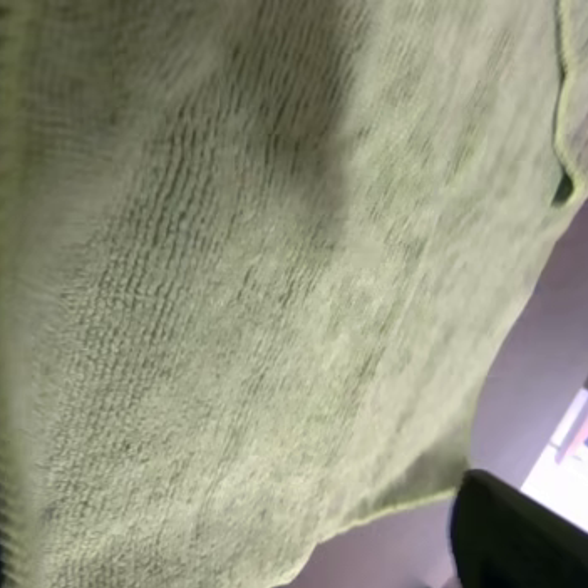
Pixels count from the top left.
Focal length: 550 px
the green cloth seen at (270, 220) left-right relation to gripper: Right.
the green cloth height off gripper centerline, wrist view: 4 centimeters up.
